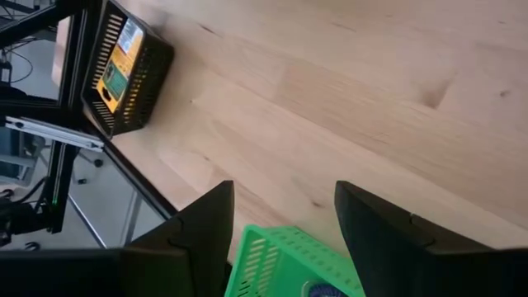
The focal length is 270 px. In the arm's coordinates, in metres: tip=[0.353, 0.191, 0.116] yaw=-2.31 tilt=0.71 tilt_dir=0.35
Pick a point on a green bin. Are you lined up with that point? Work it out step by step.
Green bin: pixel (284, 263)
Going straight down, the gripper lands at: (376, 164)
Gap right in the image: about -0.083 m
Gap up in the image: about -0.104 m
Image right, in the arm's axes = (cos(yaw), sin(yaw)) = (cos(-2.31), sin(-2.31)) = (-0.674, -0.739)
Image up, in the arm's axes = (-sin(yaw), cos(yaw)) = (0.739, -0.674)
Move = gap right * image right + gap up * image up = -0.083 * (-0.674, -0.739) + (-0.104) * (0.739, -0.674) = (-0.021, 0.131) m
New position = tip + move = (0.353, 0.191) + (-0.021, 0.131) = (0.332, 0.322) m
Distance to move = sqrt((-0.021)^2 + 0.131^2) = 0.133 m
Lined up (within 0.02 m)? 0.133 >= 0.02, so no
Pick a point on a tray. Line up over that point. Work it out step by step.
Tray: pixel (124, 70)
Going straight down, the gripper lands at: (376, 164)
Gap right in the image: about -0.303 m
Gap up in the image: about 0.107 m
Image right, in the arm's axes = (cos(yaw), sin(yaw)) = (cos(-2.31), sin(-2.31)) = (-0.674, -0.739)
Image up, in the arm's axes = (-sin(yaw), cos(yaw)) = (0.739, -0.674)
Move = gap right * image right + gap up * image up = -0.303 * (-0.674, -0.739) + 0.107 * (0.739, -0.674) = (0.283, 0.152) m
New position = tip + move = (0.353, 0.191) + (0.283, 0.152) = (0.636, 0.343) m
Distance to move = sqrt(0.283^2 + 0.152^2) = 0.321 m
Lined up to begin with (within 0.02 m)? 0.321 >= 0.02, so no
